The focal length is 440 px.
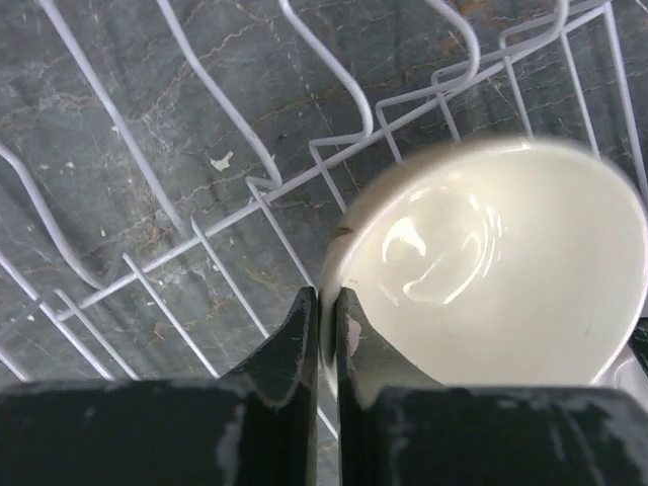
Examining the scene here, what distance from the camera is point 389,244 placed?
0.606 feet

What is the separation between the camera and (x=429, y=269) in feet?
0.625

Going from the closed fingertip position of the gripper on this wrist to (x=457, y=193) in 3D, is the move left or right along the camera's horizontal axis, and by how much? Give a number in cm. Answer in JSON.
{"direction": "right", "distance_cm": 5.3}

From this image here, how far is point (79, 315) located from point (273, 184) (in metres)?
0.114

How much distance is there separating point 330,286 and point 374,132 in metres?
0.106

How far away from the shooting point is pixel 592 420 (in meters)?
0.031

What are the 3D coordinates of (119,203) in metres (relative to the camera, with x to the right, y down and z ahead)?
(-0.093, -0.018, 0.201)

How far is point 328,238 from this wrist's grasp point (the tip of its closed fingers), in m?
0.077

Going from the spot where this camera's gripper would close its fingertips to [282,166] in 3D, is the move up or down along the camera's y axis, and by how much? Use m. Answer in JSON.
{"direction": "up", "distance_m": 0.055}

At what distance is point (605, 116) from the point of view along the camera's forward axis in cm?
22.8

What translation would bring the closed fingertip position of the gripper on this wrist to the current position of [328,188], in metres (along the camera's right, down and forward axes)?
(0.001, -0.046, 0.066)

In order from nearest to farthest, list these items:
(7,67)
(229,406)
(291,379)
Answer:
1. (229,406)
2. (291,379)
3. (7,67)

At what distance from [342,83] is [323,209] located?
0.195 ft

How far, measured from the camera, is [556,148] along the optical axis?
13.6 cm

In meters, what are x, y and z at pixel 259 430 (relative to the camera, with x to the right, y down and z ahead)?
(-0.006, 0.017, 0.038)

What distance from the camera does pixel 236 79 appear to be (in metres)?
0.193

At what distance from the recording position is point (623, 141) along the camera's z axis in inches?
9.20

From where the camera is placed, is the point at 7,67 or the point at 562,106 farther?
the point at 562,106

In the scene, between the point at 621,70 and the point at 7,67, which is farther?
the point at 621,70

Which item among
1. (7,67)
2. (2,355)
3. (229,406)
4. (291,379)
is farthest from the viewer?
(2,355)

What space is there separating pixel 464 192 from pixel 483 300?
1.92 inches

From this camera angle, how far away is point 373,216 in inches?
5.19

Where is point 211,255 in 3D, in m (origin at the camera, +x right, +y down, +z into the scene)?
(-0.055, 0.006, 0.215)

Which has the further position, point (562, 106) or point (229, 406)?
point (562, 106)

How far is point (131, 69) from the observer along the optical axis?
185 millimetres

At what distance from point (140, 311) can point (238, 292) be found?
49mm

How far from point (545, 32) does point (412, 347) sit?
0.538 feet
